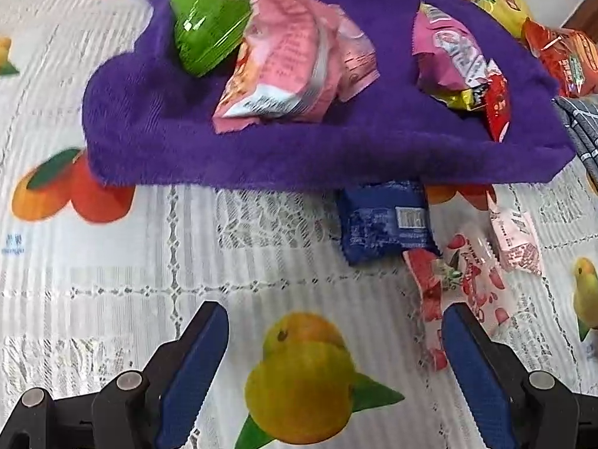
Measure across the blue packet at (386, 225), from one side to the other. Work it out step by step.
Physical size ≈ 4.1 cm
Opposite edges: (382, 183), (390, 254)
Apparent size = √((390 - 382)² + (254 - 183)²) = 71 px
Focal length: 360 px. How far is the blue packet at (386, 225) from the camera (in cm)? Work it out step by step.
Depth = focal length × physical size / apparent size = 360 × 4.1 / 71 = 20.8 cm
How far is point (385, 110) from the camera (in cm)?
26.0
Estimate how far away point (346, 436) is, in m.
0.149
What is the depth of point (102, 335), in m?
0.137
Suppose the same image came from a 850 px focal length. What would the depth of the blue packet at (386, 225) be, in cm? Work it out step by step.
Depth = focal length × physical size / apparent size = 850 × 4.1 / 71 = 49.1 cm
